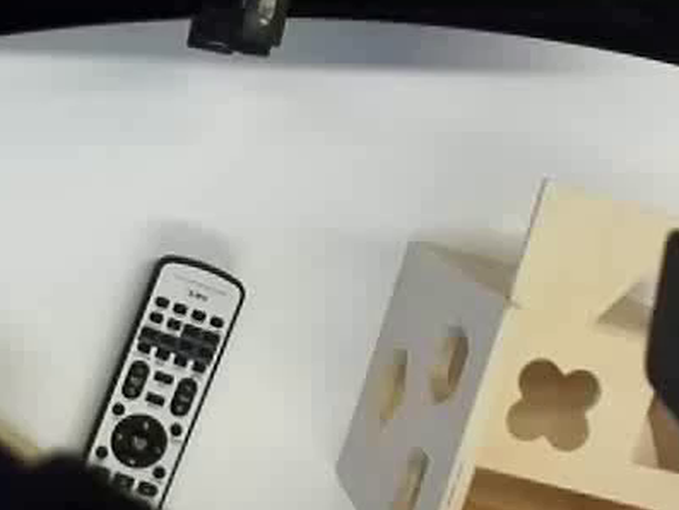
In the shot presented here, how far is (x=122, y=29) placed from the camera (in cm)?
65.5

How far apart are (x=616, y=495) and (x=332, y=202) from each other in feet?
0.66

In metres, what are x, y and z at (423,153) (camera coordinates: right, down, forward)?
(0.044, -0.057, 0.712)

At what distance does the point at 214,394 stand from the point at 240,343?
3.2 centimetres

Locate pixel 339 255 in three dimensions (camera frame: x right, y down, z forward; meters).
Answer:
(-0.002, 0.000, 0.711)

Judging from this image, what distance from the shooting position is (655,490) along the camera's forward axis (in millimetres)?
631

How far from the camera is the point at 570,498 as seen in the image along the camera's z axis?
0.69 m

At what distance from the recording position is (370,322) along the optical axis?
2.374 ft

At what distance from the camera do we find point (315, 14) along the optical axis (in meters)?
0.68

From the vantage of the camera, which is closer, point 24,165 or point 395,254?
point 24,165

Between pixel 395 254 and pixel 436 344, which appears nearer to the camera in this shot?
pixel 436 344

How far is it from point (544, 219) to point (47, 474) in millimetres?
510

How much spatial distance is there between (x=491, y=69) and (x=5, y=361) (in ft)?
1.02

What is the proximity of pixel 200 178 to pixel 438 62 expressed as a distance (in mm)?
144

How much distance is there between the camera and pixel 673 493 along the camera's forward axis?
2.079ft

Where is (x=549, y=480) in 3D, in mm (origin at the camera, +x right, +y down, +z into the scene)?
(91, 101, 616)

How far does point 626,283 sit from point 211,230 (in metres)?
0.21

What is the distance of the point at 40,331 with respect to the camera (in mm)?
675

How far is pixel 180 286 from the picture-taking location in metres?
0.67

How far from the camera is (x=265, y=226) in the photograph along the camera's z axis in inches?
27.44
